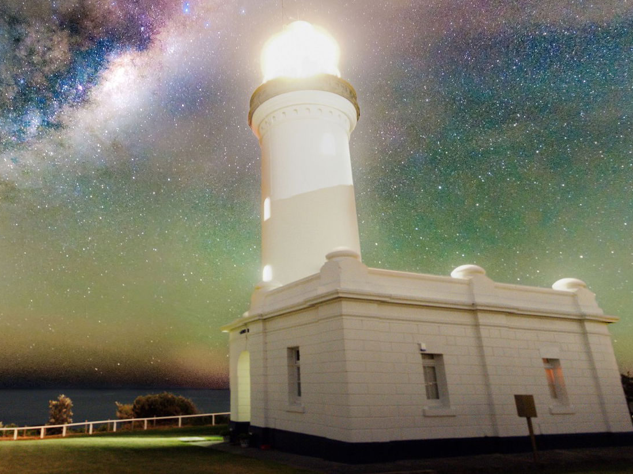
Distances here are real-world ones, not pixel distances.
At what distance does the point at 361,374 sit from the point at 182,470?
4.76 m

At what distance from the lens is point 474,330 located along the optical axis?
14086 millimetres

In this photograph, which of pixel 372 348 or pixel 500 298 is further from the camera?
pixel 500 298

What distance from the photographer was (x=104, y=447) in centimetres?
1315

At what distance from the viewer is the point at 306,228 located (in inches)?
691

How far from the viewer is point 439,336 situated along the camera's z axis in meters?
13.4

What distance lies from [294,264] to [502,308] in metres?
6.97

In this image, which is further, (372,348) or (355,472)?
(372,348)

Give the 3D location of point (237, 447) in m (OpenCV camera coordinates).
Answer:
(-2.61, 6.81, 14.27)

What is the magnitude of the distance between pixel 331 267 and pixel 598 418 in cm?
1019

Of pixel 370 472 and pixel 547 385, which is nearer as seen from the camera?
pixel 370 472

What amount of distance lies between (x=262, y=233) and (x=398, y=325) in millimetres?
8088

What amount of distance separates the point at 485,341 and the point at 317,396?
5371mm

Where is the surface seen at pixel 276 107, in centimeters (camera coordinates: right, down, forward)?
(-182, -566, 1950)

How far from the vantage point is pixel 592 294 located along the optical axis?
17368 millimetres

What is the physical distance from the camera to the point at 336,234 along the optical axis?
17715mm

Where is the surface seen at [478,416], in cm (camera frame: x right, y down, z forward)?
(436, 496, 1322)

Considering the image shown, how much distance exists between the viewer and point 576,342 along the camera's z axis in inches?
644

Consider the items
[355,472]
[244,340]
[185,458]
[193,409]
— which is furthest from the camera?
[193,409]

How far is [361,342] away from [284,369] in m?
3.20

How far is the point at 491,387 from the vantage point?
13619mm

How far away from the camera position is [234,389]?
55.5 ft

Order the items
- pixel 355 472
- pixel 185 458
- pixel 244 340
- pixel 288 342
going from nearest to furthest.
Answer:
pixel 355 472
pixel 185 458
pixel 288 342
pixel 244 340
